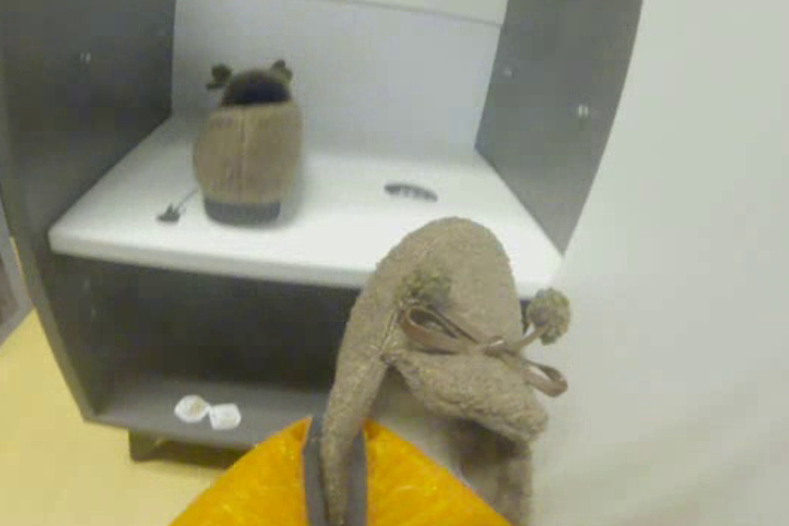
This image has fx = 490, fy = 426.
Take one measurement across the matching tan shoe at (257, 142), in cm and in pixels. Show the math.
True size ≈ 6.8 cm
Edges: (194, 140), (301, 144)
Size in pixels = √((301 − 194)² + (144 − 140)²) = 107 px
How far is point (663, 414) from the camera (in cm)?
18.4
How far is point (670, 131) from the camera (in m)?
0.206
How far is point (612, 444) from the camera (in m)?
0.215
